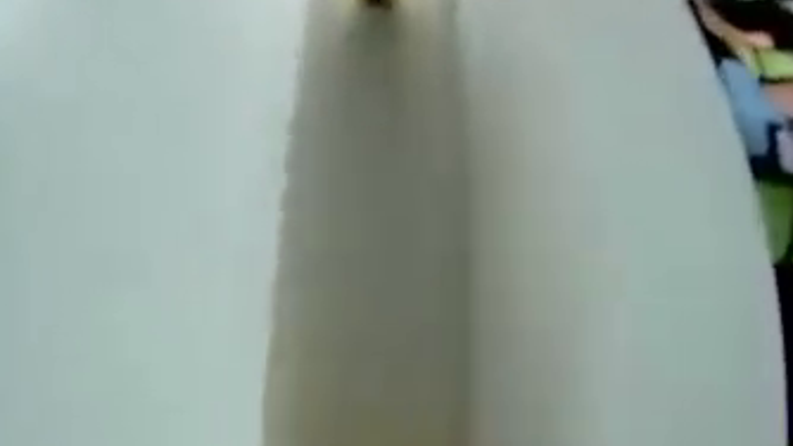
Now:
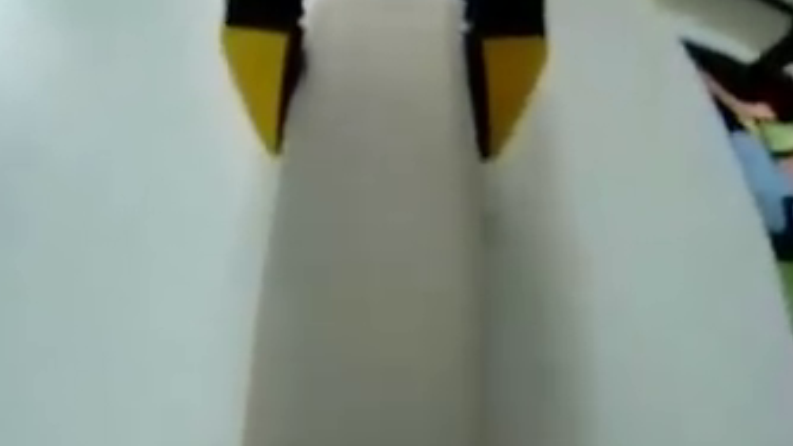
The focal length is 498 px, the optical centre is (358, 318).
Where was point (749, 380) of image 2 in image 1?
[722, 302]
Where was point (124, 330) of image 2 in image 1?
[146, 256]
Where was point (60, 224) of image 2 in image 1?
[79, 164]
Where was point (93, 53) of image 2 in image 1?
[97, 0]
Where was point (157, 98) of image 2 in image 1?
[163, 40]
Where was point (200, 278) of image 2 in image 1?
[213, 205]
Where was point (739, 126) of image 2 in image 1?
[728, 54]
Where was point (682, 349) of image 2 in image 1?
[657, 268]
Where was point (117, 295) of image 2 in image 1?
[137, 224]
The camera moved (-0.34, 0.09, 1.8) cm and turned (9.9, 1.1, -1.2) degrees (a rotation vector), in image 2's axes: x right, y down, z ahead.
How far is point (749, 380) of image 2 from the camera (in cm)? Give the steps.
Same point in image 1: (722, 302)
Lens distortion: too large to triangulate
Depth: about 13.7 cm
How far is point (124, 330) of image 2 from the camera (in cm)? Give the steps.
Same point in image 1: (146, 256)
Lens distortion: too large to triangulate
Depth: about 14.7 cm
